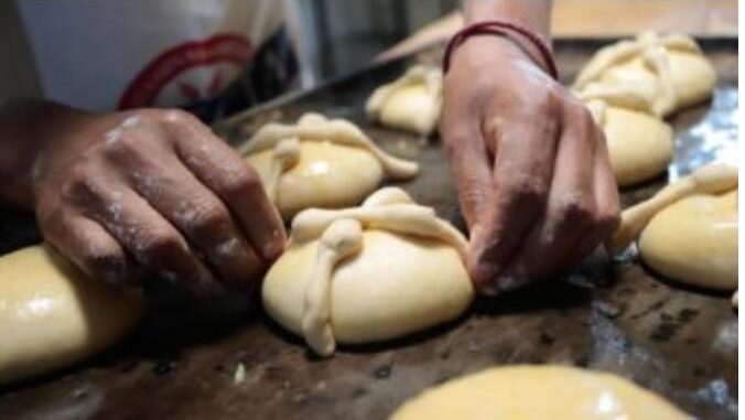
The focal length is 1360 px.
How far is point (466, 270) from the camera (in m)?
0.74
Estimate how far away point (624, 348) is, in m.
0.70
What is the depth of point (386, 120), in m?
1.06
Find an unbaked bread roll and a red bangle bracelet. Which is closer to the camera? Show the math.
Unbaked bread roll: at (368, 273), depth ≈ 73.3 cm
Red bangle bracelet: at (503, 32), depth ≈ 81.2 cm
Compare the depths: 73.3 < 81.2
Closer to the camera: unbaked bread roll
